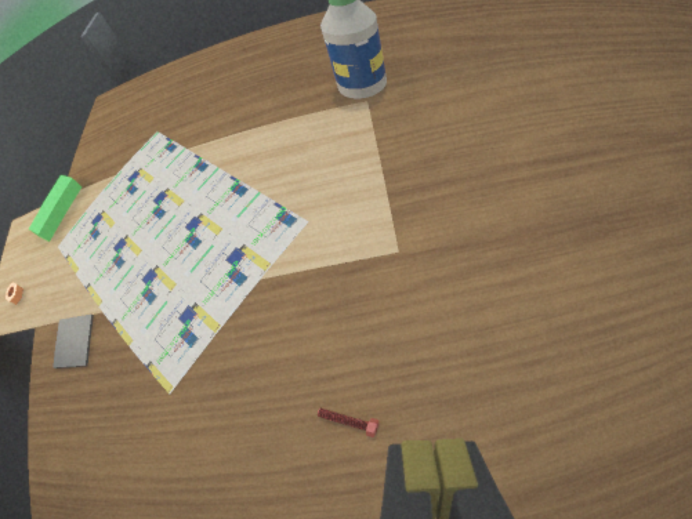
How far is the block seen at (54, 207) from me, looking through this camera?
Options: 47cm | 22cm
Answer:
47cm
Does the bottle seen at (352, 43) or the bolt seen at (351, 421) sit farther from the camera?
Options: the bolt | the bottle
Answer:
the bottle
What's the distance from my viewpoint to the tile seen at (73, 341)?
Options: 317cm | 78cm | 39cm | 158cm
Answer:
39cm
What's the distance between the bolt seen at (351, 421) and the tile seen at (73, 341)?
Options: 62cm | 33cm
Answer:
33cm
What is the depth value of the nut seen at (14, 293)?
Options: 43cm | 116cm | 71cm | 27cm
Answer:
43cm
